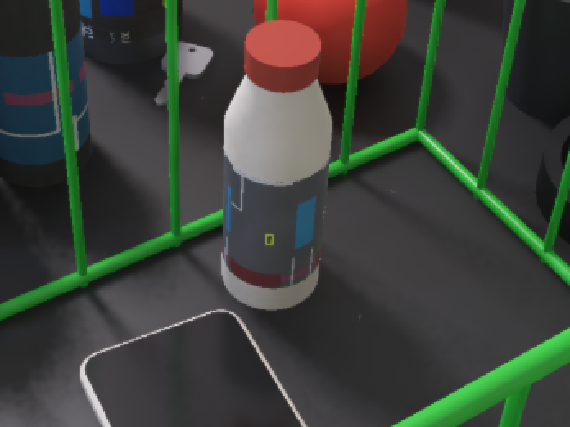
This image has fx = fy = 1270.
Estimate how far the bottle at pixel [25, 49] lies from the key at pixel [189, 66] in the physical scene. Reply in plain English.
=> 0.142 metres
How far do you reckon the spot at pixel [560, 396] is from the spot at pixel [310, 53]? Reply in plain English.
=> Roughly 0.190 metres.
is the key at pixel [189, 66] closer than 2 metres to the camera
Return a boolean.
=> true
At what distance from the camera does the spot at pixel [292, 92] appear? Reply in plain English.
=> About 0.501 metres.
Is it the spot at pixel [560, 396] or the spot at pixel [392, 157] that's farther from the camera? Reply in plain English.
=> It would be the spot at pixel [392, 157].
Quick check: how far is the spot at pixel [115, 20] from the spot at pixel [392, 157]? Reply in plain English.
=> I get 0.165 metres.
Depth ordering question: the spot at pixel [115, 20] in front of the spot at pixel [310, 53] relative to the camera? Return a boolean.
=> false
